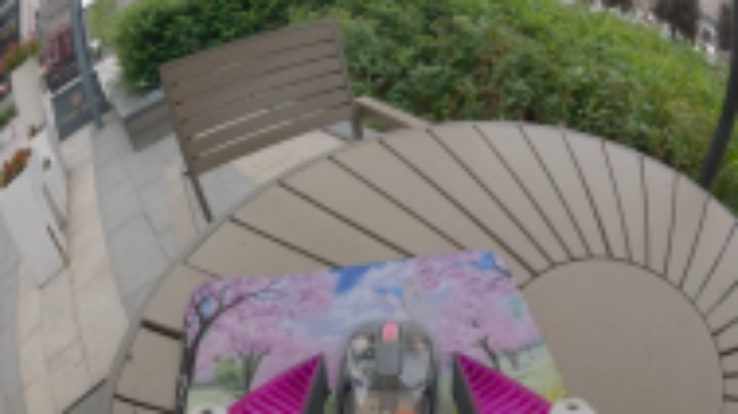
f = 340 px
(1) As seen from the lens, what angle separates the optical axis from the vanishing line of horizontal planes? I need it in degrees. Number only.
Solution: 38
